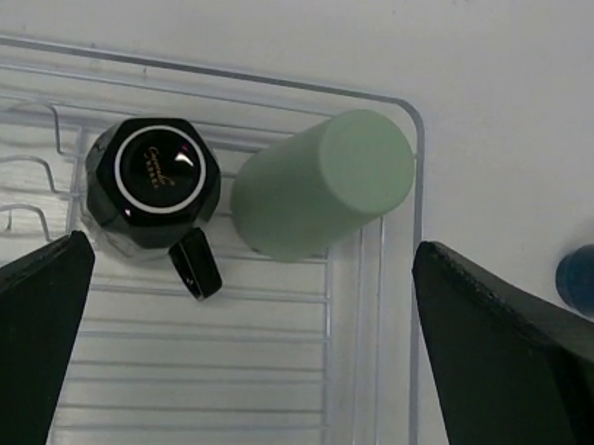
Question: A gripper sweeps horizontally across the image from the right edge to the left edge. Which does it pass first, the mint green tumbler or the black mug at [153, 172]?
a. the black mug
b. the mint green tumbler
Answer: b

Question: Is the list [the black mug, the mint green tumbler] already sorted by image x from largest to smallest, with x growing rightward?
a. yes
b. no
Answer: b

